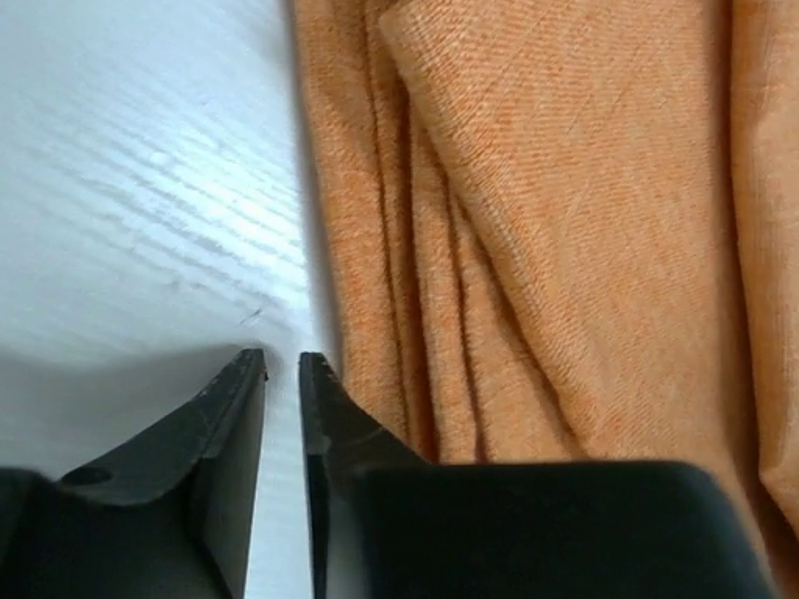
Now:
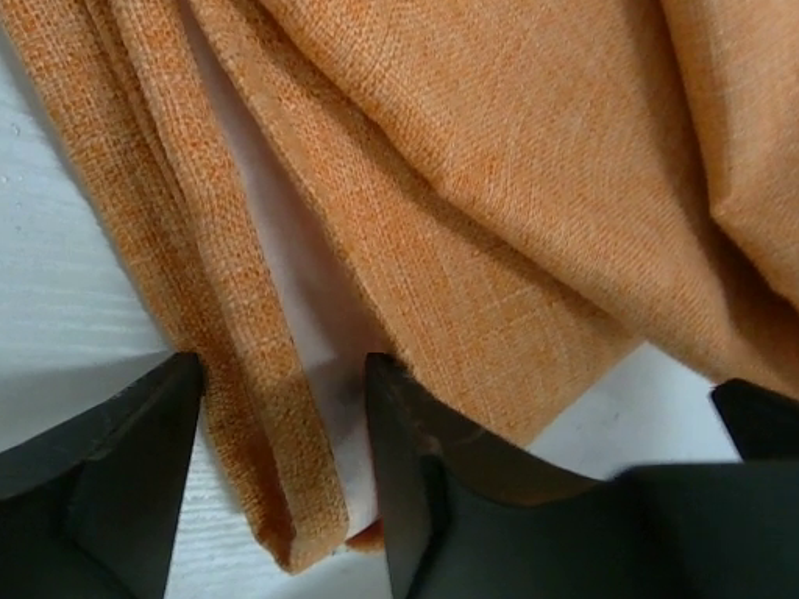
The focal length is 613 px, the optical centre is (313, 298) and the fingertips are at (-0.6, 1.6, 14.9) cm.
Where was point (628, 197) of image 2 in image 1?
[700, 453]
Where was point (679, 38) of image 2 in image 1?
[758, 338]
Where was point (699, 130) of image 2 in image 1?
[762, 411]
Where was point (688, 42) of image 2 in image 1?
[766, 345]
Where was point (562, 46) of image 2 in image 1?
[674, 330]
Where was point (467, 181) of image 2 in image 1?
[603, 439]
